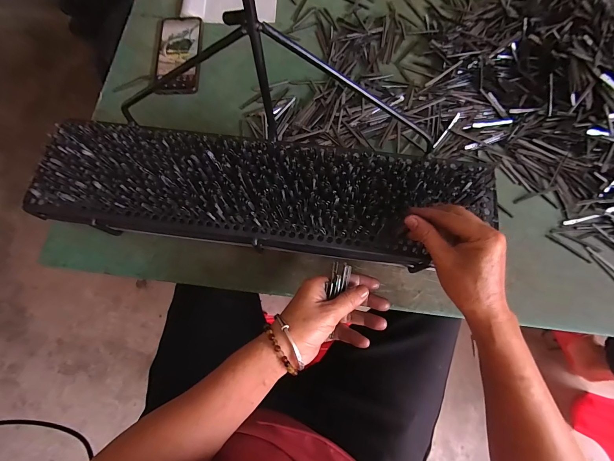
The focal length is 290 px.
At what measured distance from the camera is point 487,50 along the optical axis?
48.3 centimetres

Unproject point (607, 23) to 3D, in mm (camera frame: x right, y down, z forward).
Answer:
(434, -299, 412)

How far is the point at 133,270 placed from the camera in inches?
16.48

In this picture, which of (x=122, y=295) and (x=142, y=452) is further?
(x=122, y=295)

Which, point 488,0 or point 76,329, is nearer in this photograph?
point 488,0

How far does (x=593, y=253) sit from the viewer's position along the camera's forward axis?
0.410 m

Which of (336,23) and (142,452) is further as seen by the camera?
(336,23)

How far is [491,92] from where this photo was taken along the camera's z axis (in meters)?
0.477

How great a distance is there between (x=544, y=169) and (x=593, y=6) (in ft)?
0.829

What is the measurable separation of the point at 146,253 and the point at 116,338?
78.7 centimetres

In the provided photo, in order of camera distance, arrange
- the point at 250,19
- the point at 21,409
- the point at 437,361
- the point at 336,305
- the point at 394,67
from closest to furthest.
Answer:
the point at 250,19 → the point at 336,305 → the point at 437,361 → the point at 394,67 → the point at 21,409

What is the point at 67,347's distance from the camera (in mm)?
995

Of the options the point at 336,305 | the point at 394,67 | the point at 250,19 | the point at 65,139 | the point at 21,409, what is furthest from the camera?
the point at 21,409

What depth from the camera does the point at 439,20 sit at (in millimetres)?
531

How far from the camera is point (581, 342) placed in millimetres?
886

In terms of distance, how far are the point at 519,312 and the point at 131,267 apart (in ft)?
1.821

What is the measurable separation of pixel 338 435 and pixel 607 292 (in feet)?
1.383

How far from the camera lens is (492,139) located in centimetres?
45.2

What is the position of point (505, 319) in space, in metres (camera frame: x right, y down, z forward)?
(0.186, 0.083, 0.267)

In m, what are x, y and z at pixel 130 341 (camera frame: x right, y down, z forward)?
(-0.597, 0.376, 0.967)

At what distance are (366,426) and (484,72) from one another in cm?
58.4

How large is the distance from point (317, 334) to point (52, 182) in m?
0.382

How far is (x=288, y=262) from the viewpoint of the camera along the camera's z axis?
0.415 meters
